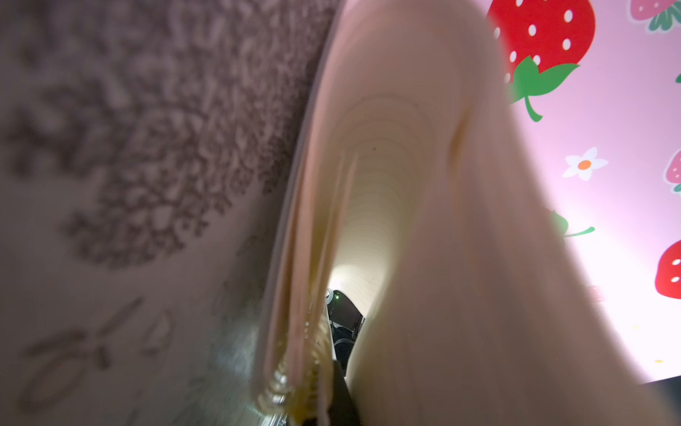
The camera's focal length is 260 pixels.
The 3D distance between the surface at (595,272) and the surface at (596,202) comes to 0.18 m.
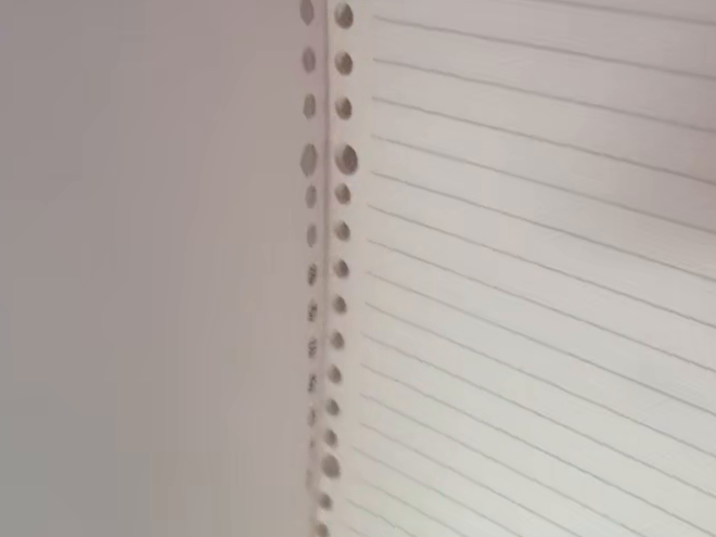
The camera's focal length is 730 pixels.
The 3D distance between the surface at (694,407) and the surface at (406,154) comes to 0.08 m.
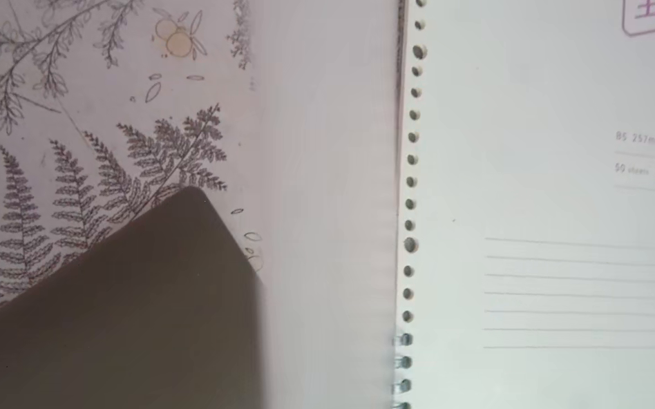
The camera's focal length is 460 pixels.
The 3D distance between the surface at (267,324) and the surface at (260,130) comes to 0.08 m.
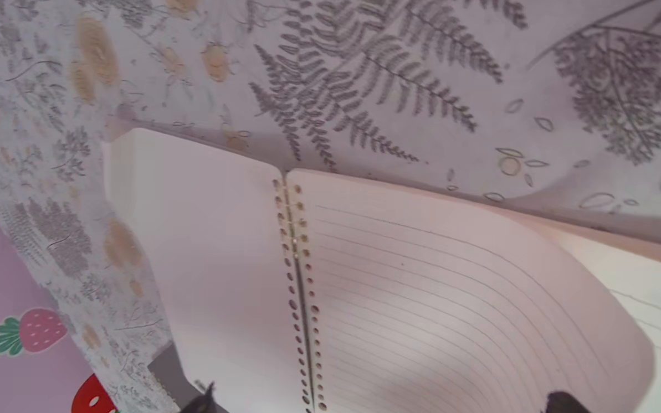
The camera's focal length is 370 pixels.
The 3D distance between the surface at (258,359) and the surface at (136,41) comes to 0.23 m.
